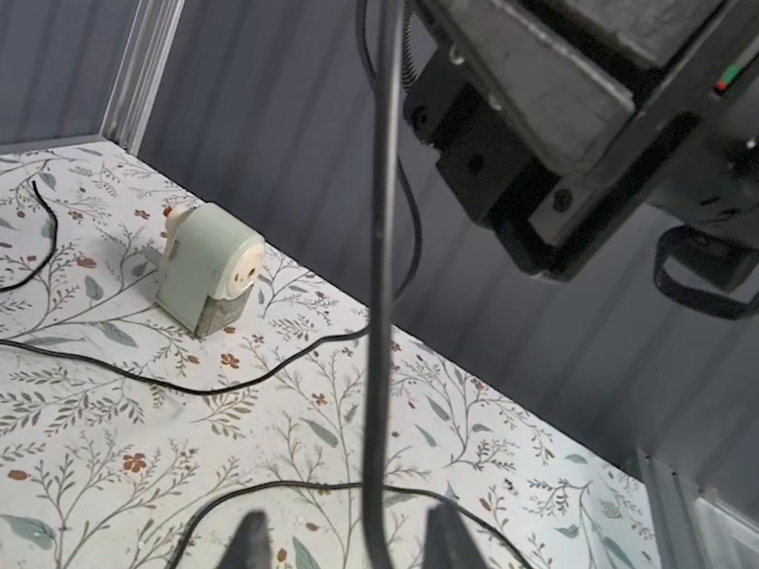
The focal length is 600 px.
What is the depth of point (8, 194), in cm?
54.9
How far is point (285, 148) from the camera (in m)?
0.744
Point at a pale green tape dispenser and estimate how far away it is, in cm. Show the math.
Location: (214, 256)
Edges: (162, 265), (257, 277)
Size in pixels = √((257 − 162)² + (277 − 265)²) = 96 px
Real size ≈ 7.8 cm
Distance = focal length × real size ÷ size in pixels = 600 × 7.8 ÷ 96 = 48.8 cm
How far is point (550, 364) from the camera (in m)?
0.679
